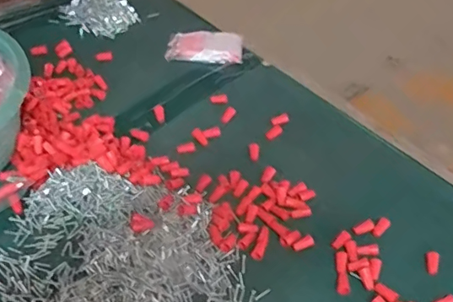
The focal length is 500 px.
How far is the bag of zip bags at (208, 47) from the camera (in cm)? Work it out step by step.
Opposite edges: (167, 44), (242, 49)
Real size ≈ 11.6 cm
Size in the image = √((242 - 167)² + (49 - 44)²) = 75 px
Distance from the camera = focal length × real size / size in the image = 500 × 11.6 / 75 = 77.3 cm
